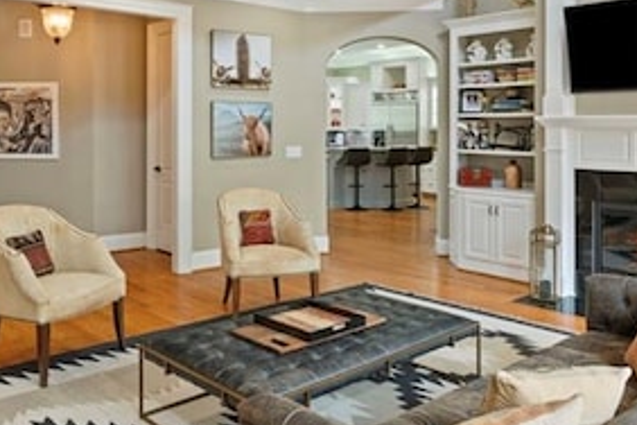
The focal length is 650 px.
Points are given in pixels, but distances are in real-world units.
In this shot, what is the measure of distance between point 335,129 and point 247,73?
642cm

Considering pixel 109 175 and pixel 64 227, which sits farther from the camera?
pixel 109 175

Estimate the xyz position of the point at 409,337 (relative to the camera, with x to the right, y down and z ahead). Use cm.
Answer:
(40, 55, 317)

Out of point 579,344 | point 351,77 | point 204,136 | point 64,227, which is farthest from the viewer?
point 351,77

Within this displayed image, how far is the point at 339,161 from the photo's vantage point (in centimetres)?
1051

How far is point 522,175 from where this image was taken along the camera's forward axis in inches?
256

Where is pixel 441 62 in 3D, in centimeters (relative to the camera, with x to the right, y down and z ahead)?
(130, -164, 706)

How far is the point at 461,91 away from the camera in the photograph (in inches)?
262

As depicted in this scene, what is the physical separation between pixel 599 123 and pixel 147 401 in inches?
155

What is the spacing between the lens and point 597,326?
11.3ft

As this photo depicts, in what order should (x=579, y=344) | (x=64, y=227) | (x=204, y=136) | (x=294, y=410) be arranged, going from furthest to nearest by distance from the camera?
(x=204, y=136), (x=64, y=227), (x=579, y=344), (x=294, y=410)

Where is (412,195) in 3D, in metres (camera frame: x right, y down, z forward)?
(1.53, -0.34, 11.29)

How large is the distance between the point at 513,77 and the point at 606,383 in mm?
4845

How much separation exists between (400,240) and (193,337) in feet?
17.1

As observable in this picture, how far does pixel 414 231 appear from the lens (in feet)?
28.5

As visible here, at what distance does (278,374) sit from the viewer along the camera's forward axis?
2.68 metres

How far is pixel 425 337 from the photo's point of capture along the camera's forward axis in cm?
320

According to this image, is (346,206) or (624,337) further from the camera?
(346,206)

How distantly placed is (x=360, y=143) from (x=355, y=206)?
1.99 m

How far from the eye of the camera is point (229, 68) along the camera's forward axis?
619 cm

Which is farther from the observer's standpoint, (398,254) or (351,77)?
(351,77)

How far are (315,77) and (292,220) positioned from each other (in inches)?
97.6

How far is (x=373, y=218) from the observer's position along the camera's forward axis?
9.78 m
